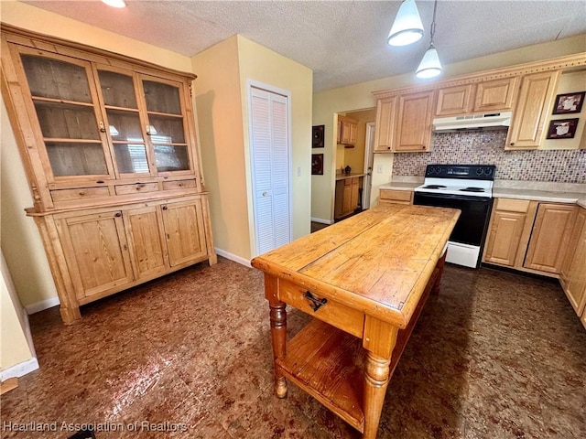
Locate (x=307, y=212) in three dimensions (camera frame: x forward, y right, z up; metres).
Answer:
(3.66, 0.22, 0.11)

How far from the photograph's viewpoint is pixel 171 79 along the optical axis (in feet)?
7.57

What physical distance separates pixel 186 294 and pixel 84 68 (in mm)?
2122

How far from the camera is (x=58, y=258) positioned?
1.80 m

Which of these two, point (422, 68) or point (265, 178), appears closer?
point (422, 68)

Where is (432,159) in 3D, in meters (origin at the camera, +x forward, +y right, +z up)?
(3.32, 2.00, 0.86)

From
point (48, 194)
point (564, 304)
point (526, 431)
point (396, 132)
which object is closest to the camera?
point (526, 431)

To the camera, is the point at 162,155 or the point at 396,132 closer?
the point at 162,155

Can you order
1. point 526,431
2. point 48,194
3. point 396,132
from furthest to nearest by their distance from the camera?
point 396,132 → point 48,194 → point 526,431

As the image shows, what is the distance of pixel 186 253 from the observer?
2639 mm

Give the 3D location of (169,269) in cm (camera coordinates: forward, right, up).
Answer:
(250, -133, -54)

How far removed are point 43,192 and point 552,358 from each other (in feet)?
12.4

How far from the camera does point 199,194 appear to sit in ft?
8.65

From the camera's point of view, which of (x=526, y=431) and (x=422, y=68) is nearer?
(x=526, y=431)

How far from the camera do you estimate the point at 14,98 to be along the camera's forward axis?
1570mm

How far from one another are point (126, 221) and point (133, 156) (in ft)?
2.15

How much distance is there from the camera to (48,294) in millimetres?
2152

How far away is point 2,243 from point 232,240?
6.42ft

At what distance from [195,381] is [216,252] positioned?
2.01 meters

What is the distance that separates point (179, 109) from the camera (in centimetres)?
251

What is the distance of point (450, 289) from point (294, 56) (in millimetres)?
3174

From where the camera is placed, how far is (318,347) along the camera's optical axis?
1335mm

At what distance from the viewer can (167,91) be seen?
246 centimetres
